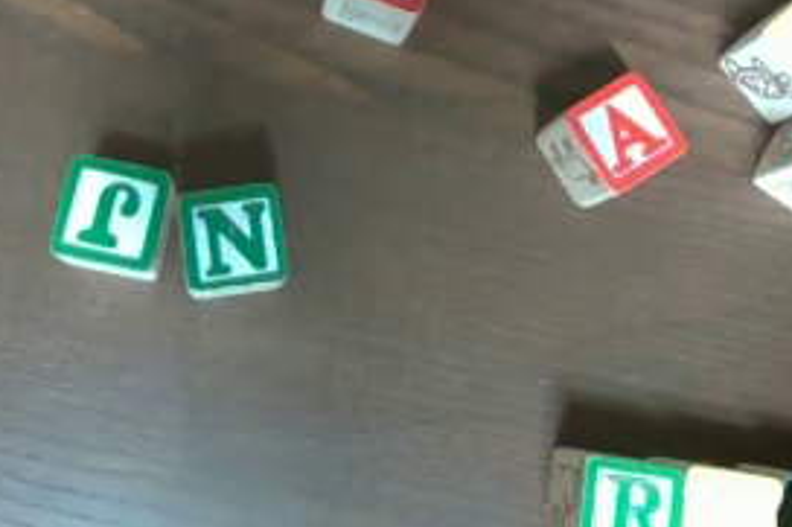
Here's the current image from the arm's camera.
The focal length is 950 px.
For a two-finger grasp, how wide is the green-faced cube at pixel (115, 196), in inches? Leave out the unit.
1.2

